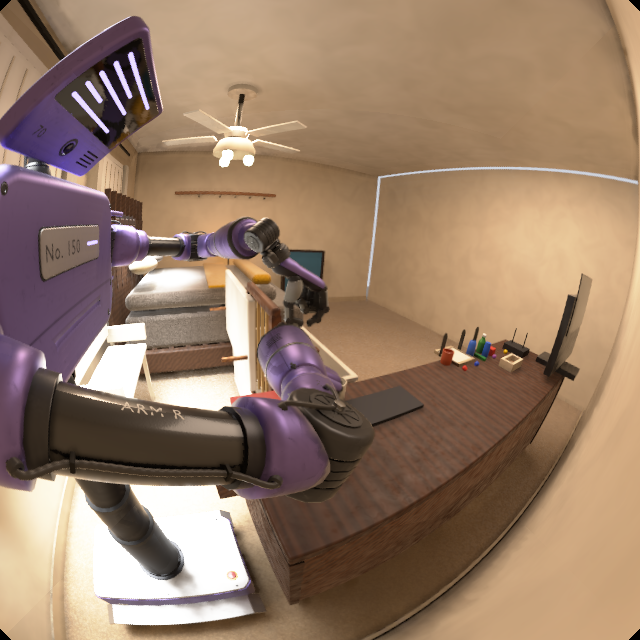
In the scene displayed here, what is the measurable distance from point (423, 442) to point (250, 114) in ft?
10.36

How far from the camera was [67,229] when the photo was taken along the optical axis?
0.887 feet

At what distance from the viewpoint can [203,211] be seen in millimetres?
3807

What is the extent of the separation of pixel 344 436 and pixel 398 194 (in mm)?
5285

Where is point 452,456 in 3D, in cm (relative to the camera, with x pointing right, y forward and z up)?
(44.2, 73.8, -45.5)

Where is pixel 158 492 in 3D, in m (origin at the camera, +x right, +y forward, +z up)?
(-0.961, 1.159, -1.026)

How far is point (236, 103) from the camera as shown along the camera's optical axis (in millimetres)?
1910

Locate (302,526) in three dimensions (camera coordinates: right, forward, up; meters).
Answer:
(-0.042, 0.508, -0.494)

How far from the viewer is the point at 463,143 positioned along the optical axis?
7.506ft

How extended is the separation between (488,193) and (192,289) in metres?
3.92

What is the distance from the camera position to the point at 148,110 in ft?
1.14

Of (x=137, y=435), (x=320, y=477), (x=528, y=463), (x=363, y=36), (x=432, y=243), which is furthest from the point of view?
(x=432, y=243)

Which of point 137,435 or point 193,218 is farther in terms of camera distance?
point 193,218

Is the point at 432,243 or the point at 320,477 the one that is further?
the point at 432,243

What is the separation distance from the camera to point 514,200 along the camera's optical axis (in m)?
2.64

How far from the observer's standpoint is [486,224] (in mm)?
3122

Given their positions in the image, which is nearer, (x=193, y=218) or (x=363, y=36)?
(x=363, y=36)

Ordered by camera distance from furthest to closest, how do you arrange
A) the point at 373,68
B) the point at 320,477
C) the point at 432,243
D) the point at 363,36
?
the point at 432,243 → the point at 373,68 → the point at 363,36 → the point at 320,477

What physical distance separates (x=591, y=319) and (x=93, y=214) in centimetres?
384.7

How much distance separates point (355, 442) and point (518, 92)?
90.74 inches

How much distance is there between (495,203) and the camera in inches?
114.89

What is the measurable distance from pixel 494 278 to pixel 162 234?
5.02m

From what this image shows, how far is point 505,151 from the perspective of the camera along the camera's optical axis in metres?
2.10
